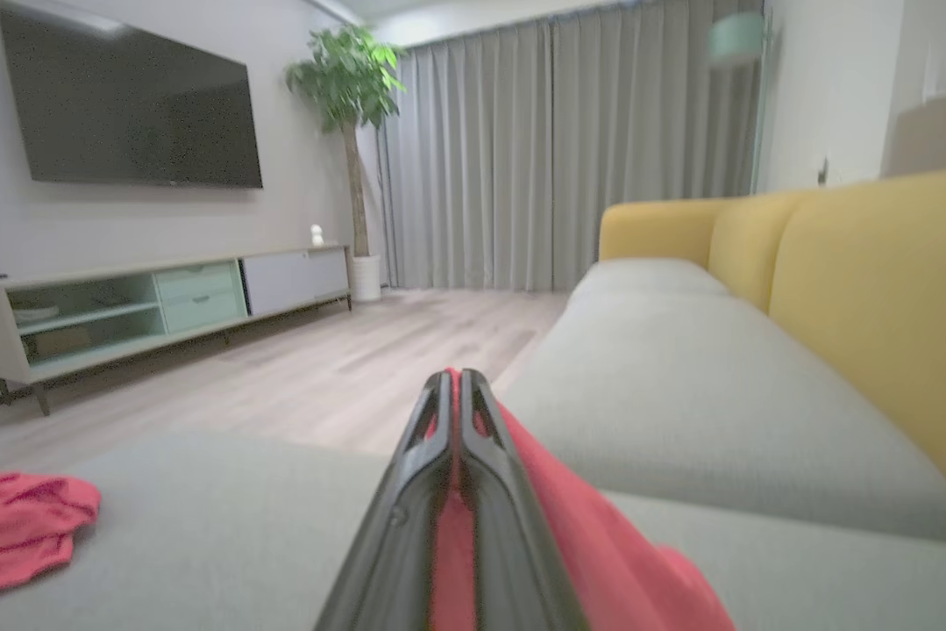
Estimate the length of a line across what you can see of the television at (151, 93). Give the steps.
True size ≈ 116.5 cm
Edge pixels: (12, 89), (250, 97)
Size in the image = sqrt((250 - 12)^2 + (97 - 89)^2) = 238 px
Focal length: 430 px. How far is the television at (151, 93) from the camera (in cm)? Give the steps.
Depth = focal length * true size / size in the image = 430 * 116.5 / 238 = 210.5 cm
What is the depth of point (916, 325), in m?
0.570
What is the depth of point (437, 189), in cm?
377.0
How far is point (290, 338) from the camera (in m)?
2.483
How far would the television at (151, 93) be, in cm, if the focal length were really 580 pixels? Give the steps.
Depth = focal length * true size / size in the image = 580 * 116.5 / 238 = 283.9 cm
